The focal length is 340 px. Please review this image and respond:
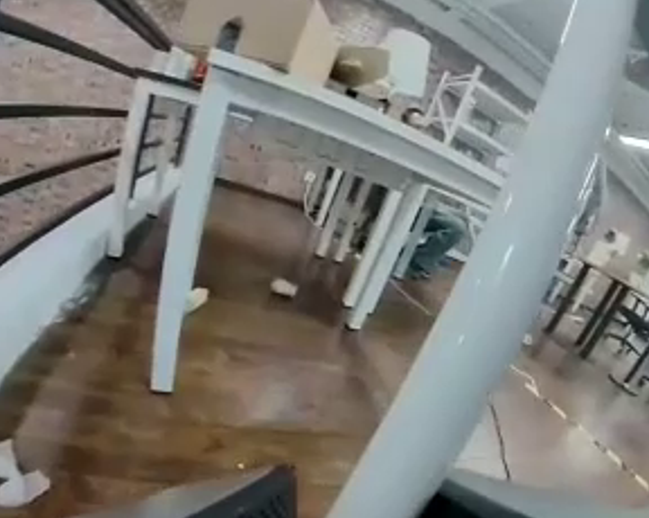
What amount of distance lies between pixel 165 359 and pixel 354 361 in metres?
0.718

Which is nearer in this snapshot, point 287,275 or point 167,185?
point 287,275

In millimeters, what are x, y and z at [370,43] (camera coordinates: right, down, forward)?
(453, -2251, 3282)

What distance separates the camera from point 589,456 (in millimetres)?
1077

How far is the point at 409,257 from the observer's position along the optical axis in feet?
8.317

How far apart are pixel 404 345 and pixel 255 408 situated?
34.27 inches

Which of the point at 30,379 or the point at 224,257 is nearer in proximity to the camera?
the point at 30,379

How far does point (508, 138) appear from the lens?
390.4 cm

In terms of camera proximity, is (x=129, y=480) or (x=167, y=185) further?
(x=167, y=185)

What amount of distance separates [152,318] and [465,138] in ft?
12.109

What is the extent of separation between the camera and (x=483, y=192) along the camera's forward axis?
797mm

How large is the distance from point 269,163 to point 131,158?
239.1 centimetres

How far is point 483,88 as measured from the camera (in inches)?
121.77

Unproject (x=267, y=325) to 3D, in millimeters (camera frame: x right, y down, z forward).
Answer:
(-223, 253, 1283)

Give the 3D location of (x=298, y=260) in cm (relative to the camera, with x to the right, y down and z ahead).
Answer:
(-16.4, 0.5, 214.8)

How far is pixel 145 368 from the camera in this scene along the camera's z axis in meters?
0.848

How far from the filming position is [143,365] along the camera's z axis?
85.3 cm

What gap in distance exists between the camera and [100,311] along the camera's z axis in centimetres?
99.9

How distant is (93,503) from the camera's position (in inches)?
18.16

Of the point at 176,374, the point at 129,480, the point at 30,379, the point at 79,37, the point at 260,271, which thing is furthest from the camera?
the point at 79,37

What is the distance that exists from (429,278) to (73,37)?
4063 millimetres

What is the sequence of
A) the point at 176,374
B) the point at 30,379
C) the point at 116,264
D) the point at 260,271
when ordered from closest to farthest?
1. the point at 30,379
2. the point at 176,374
3. the point at 116,264
4. the point at 260,271

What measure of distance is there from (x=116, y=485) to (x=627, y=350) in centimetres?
554.0
